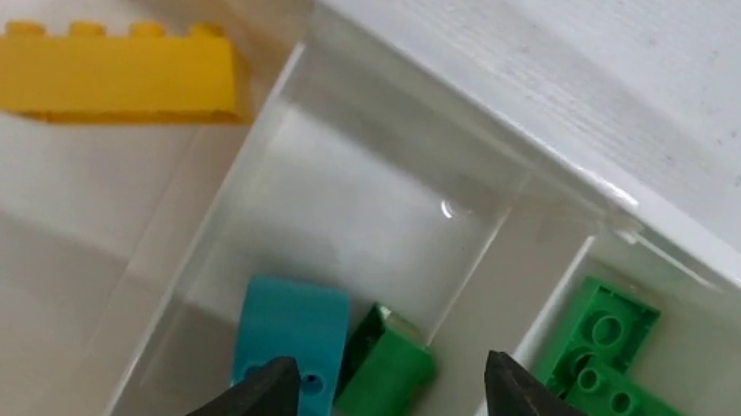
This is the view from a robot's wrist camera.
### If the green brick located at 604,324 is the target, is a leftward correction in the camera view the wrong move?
Yes

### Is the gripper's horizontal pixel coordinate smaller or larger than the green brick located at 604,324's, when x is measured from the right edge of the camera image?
Larger

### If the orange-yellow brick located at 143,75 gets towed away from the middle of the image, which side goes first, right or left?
Left

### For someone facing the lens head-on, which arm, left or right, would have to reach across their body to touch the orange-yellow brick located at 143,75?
Left

